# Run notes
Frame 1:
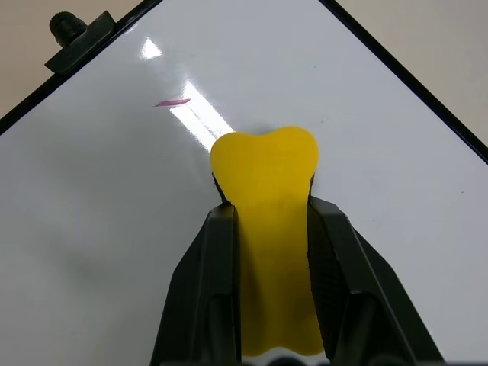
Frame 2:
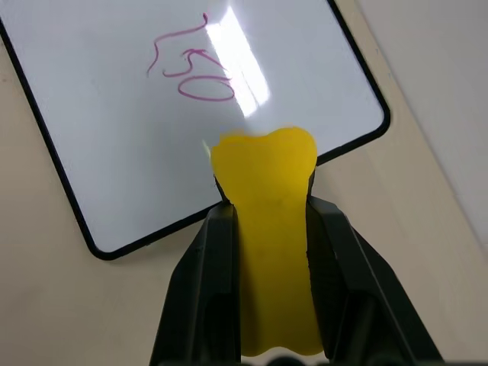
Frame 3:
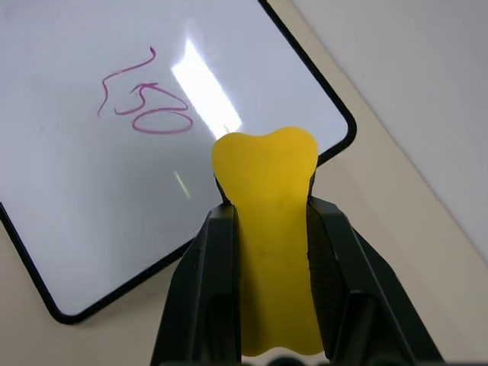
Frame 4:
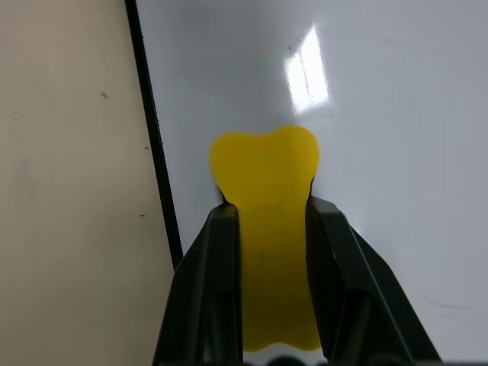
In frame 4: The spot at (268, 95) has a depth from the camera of 104 millimeters.
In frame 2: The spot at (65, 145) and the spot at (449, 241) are 267 millimeters apart.
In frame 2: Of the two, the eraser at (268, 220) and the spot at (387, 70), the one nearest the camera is the eraser at (268, 220).
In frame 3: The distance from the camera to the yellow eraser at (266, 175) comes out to 92 millimeters.
